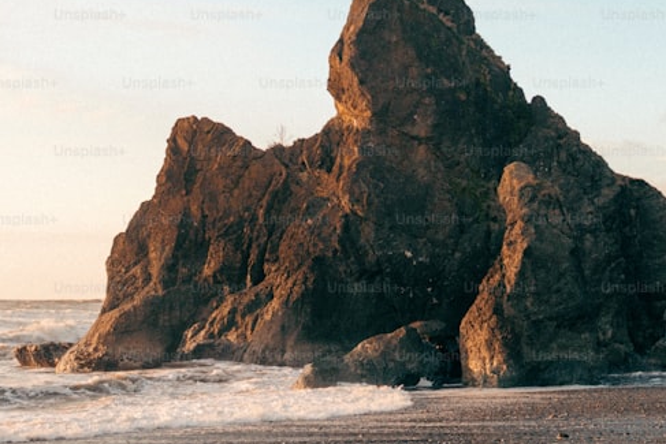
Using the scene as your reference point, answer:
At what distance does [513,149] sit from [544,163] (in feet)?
5.17

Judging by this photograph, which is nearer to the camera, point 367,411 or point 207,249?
point 367,411

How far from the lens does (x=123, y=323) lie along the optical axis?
4246cm

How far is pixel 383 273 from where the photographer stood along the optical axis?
3918 centimetres

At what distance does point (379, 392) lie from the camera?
27615 mm

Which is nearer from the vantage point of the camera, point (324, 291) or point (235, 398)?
point (235, 398)

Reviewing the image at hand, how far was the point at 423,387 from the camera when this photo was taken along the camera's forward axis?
31.3 m

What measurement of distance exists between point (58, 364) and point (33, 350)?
1959 mm

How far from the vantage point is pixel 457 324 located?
38953 millimetres

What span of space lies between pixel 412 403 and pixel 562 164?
18.8m

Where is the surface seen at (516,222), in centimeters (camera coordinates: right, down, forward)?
(578, 1, 3383)

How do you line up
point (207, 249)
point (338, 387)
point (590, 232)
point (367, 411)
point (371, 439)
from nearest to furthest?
point (371, 439), point (367, 411), point (338, 387), point (590, 232), point (207, 249)

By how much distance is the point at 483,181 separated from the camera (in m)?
41.4

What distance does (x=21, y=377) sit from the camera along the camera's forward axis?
36.5m

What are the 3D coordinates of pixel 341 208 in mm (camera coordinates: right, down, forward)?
(324, -513, 40344)

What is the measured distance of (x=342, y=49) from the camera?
4245 centimetres

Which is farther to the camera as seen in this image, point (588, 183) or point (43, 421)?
point (588, 183)

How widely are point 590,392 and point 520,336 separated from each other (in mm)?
4708

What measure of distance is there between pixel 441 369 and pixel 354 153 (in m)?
10.6

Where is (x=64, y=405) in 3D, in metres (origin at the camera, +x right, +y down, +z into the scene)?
(-6.32, 4.33, 26.64)

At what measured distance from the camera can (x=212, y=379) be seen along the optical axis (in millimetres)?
34005

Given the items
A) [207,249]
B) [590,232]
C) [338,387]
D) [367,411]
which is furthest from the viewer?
[207,249]

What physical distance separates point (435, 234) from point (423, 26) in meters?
8.25
